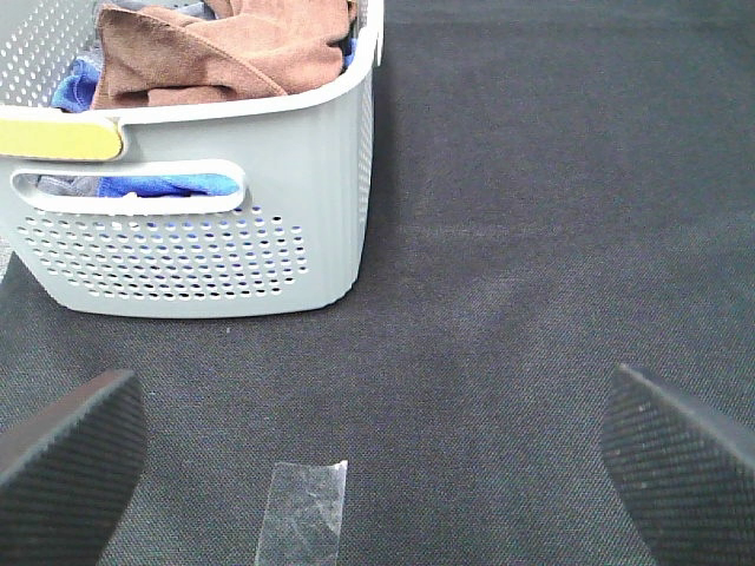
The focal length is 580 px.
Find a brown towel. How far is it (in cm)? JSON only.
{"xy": [218, 53], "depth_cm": 43.0}
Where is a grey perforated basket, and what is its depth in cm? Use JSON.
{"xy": [202, 252], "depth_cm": 35.6}
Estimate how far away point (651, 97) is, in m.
0.590
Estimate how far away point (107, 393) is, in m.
0.104
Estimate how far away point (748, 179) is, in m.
0.511
